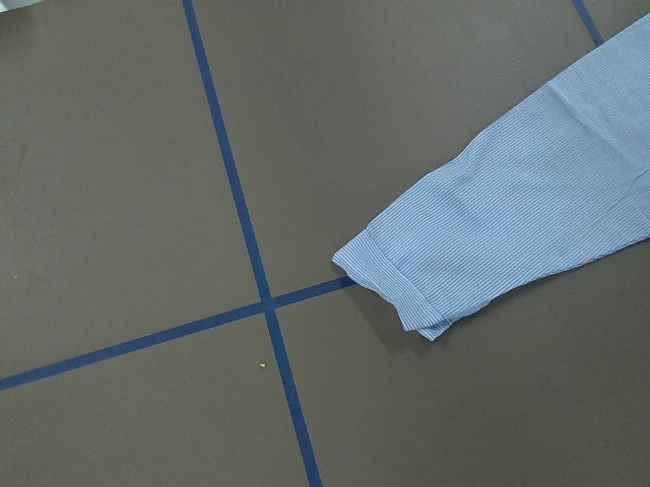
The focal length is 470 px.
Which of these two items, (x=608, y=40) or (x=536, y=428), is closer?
(x=536, y=428)

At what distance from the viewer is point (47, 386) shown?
413mm

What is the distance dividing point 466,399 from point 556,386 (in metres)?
0.078

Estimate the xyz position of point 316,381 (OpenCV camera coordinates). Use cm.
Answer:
(-0.8, 11.8, 41.0)

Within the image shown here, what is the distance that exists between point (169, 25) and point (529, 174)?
1.320 feet

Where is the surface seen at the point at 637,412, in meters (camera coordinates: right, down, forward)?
(0.264, 0.141, 0.397)

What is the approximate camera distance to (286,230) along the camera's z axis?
44.5 centimetres

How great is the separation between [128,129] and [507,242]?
15.12 inches

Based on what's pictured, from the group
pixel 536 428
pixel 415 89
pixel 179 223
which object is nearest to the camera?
pixel 536 428

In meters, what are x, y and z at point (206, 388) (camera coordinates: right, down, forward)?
(-0.103, 0.123, 0.410)

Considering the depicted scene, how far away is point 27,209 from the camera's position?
0.454 m

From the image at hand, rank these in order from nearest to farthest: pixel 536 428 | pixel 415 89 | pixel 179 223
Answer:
1. pixel 536 428
2. pixel 179 223
3. pixel 415 89

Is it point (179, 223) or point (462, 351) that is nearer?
point (462, 351)

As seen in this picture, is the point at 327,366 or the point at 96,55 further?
the point at 96,55

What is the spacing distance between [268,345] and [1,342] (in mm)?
241

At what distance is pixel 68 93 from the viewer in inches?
19.11

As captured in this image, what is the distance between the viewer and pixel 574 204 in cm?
44.4

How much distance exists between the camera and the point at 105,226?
44.8 cm

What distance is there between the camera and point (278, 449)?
0.396 m

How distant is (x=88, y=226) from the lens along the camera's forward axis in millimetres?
449

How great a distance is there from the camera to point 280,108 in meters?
0.476

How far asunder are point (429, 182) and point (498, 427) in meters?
0.225

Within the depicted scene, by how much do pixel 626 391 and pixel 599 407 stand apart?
0.090 feet
